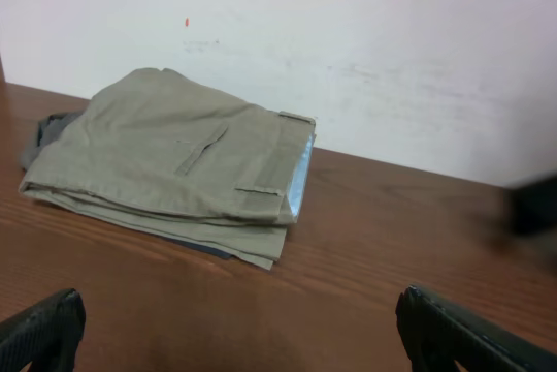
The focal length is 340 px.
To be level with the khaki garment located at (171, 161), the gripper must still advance 273 millimeters.
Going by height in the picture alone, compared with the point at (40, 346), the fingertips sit higher.
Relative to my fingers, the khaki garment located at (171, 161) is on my left.
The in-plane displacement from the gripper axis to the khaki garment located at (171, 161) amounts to 77 millimeters to the left and 66 millimeters down.
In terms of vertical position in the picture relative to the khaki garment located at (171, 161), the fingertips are further down.
